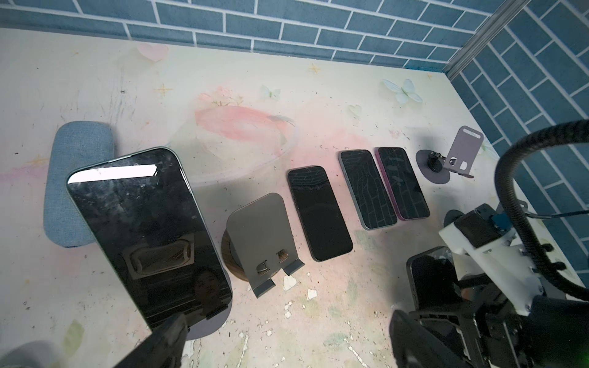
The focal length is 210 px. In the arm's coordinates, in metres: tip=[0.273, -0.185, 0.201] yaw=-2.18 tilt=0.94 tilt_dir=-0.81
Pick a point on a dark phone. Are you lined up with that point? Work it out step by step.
Dark phone: at (316, 203)
Going straight down, the gripper lands at: (244, 313)
Error right in the picture: about 0.104 m
Error up in the picture: about 0.148 m
Picture right, in the arm's axes = (cos(yaw), sin(yaw)) = (cos(-2.18), sin(-2.18)) = (-0.572, -0.820)
Picture up, in the arm's axes = (-sin(yaw), cos(yaw)) = (0.820, -0.572)
Move = error right * picture right + error up * picture up = 0.104 * (-0.572, -0.820) + 0.148 * (0.820, -0.572) = (0.062, -0.170) m
Goal = tip + move = (0.273, -0.185) + (0.062, -0.170) = (0.335, -0.355) m
Distance to move = sqrt(0.062^2 + (-0.170)^2) = 0.181 m
Lined up (within 0.02 m)? 0.181 >= 0.02, so no
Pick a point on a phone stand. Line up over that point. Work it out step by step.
Phone stand: at (260, 252)
Going straight down, the gripper lands at: (244, 313)
Error right in the picture: about 0.008 m
Error up in the picture: about 0.058 m
Picture right, in the arm's axes = (cos(yaw), sin(yaw)) = (cos(-2.18), sin(-2.18)) = (-0.572, -0.820)
Picture up, in the arm's axes = (-sin(yaw), cos(yaw)) = (0.820, -0.572)
Move = error right * picture right + error up * picture up = 0.008 * (-0.572, -0.820) + 0.058 * (0.820, -0.572) = (0.043, -0.040) m
Goal = tip + move = (0.273, -0.185) + (0.043, -0.040) = (0.316, -0.225) m
Distance to move = sqrt(0.043^2 + (-0.040)^2) = 0.059 m
Already lined up (within 0.02 m)? 0.059 >= 0.02, so no
